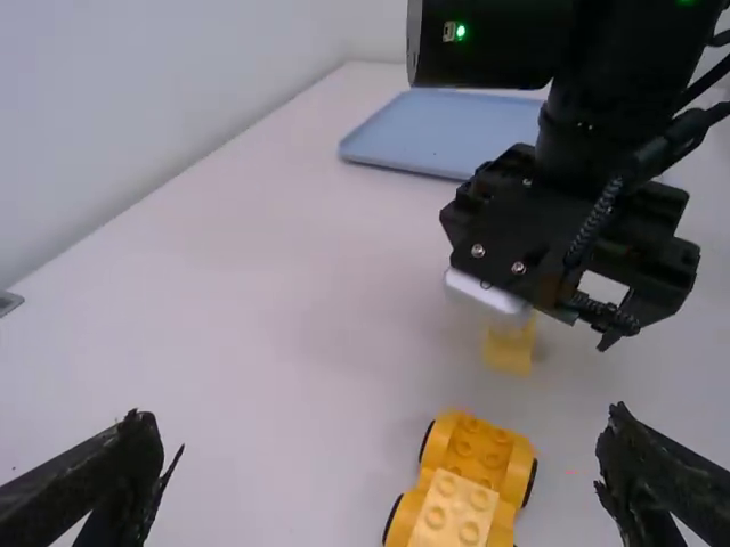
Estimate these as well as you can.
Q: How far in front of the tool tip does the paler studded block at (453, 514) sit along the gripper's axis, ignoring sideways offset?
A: 6.5 cm
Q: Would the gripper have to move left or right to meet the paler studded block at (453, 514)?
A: right
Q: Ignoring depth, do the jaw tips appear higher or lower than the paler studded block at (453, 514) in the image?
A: higher
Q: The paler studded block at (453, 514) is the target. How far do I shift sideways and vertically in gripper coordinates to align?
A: 3.6 cm to the right and 11.6 cm down
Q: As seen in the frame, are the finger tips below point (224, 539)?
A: no
